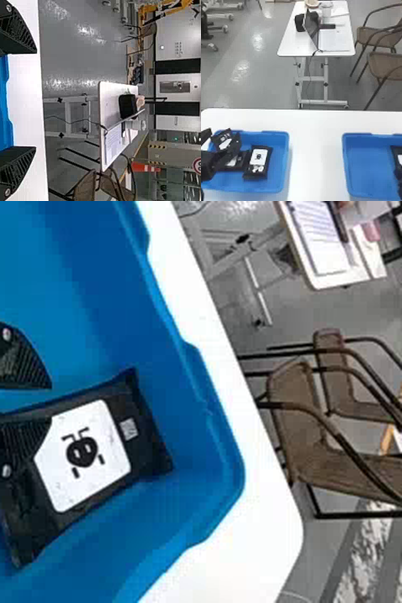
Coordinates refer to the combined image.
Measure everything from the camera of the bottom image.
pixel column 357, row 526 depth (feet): 9
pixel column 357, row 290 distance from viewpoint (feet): 15
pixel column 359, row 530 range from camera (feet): 9
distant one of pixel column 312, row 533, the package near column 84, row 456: pixel column 312, row 533
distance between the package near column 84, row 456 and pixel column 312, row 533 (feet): 7
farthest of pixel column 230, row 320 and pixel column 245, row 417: pixel column 230, row 320
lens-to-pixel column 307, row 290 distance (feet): 10
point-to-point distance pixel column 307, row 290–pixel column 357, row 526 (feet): 6
